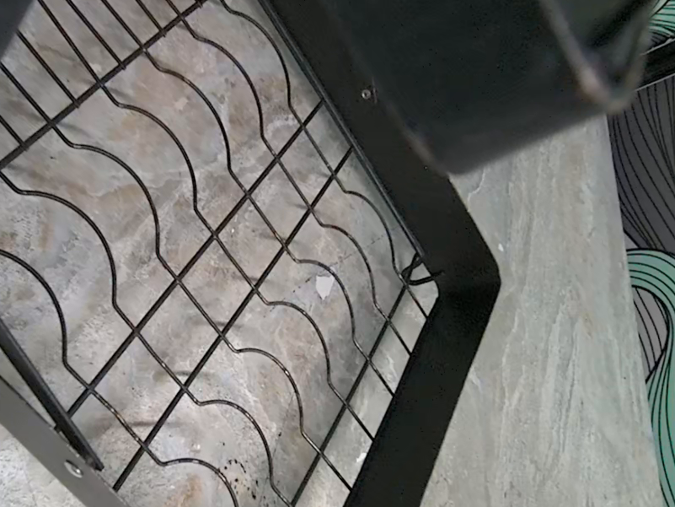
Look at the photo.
Comparing pixel [640, 213] and pixel [188, 310], the more distant object is pixel [640, 213].
The photo places pixel [366, 315] at a depth of 15 in.
The depth of pixel [182, 91] is 12 in.
The distance from pixel [640, 213] to pixel [297, 180] is 26 in.
